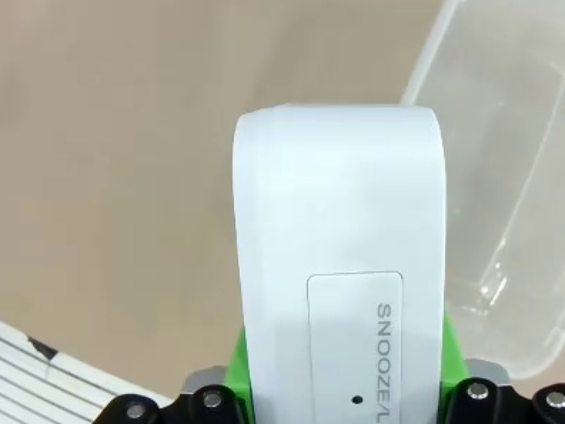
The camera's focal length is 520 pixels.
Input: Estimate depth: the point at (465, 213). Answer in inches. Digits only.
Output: 19
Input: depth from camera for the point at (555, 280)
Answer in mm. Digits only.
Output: 420
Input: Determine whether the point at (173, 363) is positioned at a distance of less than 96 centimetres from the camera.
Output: Yes
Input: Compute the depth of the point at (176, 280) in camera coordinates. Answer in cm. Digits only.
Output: 48
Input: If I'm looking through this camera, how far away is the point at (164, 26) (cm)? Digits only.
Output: 45
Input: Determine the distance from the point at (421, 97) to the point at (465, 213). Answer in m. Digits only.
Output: 0.12
